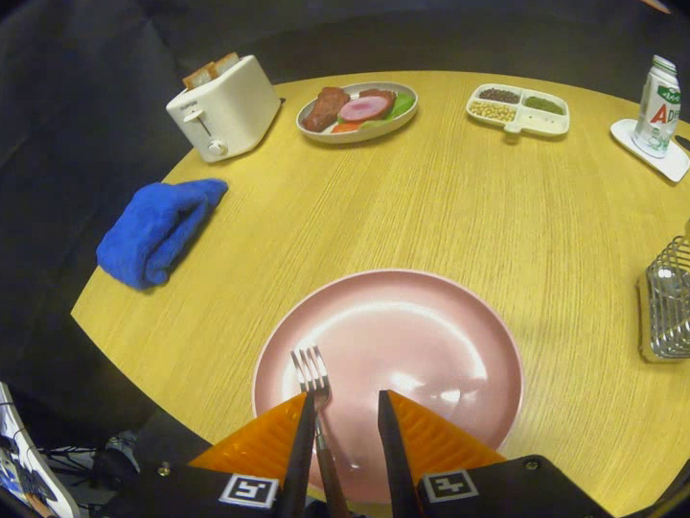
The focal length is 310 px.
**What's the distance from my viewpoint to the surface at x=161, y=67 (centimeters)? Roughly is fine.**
73 cm.

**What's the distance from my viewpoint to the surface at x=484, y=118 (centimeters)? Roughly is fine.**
38 cm.

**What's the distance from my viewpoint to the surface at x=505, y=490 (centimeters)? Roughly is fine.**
5 cm.

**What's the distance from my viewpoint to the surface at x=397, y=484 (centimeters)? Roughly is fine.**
7 cm.

